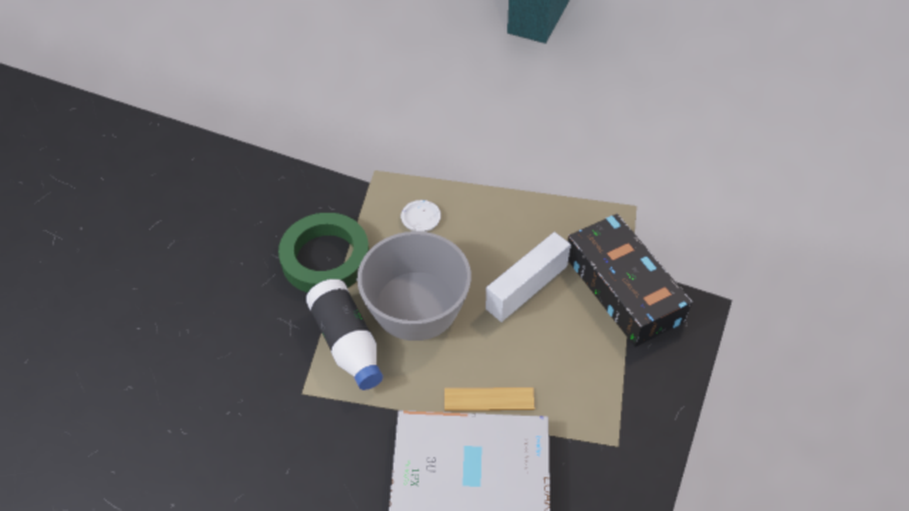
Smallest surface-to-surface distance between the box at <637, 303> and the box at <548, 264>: 6 millimeters
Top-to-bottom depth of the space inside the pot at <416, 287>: 60 millimeters
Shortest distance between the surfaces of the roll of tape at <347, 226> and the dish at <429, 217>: 55 millimeters
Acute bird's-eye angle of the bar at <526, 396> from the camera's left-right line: 0°
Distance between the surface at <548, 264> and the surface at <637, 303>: 116 millimeters
